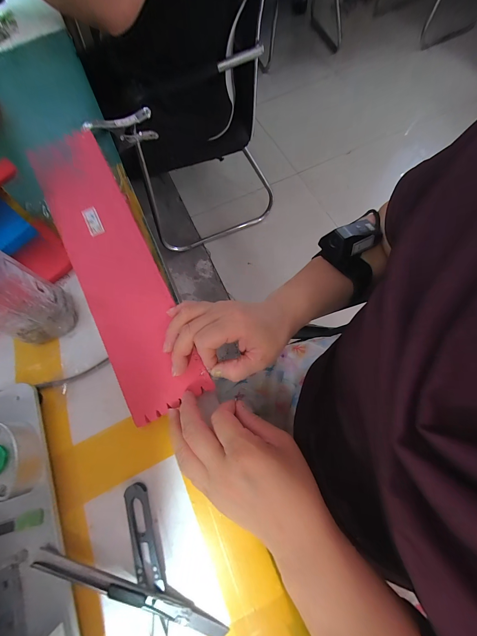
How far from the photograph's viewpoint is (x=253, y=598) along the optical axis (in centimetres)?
19.3

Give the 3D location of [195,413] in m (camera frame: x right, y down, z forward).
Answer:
(-0.035, 0.078, 0.206)

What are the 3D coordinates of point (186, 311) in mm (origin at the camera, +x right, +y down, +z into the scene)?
(-49, -6, 242)

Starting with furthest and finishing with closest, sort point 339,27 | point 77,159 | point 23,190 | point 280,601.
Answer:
point 339,27
point 23,190
point 77,159
point 280,601

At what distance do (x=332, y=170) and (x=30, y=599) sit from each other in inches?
63.48

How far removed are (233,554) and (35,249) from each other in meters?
0.378

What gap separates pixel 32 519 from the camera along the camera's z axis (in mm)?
204

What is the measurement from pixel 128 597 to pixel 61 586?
50 mm

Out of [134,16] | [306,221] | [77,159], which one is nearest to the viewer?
[77,159]

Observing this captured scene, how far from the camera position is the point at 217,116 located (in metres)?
0.797

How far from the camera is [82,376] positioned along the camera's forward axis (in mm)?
261

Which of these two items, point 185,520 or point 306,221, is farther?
point 306,221

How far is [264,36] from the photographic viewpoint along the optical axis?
1.154 m

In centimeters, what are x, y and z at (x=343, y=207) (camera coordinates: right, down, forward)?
(69.8, -73.1, 169.4)

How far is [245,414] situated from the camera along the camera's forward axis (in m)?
0.223

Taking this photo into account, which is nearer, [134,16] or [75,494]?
[75,494]

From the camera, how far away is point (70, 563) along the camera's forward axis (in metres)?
0.189

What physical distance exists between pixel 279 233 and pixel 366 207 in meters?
1.069

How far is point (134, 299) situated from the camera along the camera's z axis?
267 mm

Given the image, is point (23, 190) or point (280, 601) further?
point (23, 190)

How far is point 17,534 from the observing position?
0.201m

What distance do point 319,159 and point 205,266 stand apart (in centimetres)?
73.8

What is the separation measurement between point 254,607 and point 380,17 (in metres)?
2.755
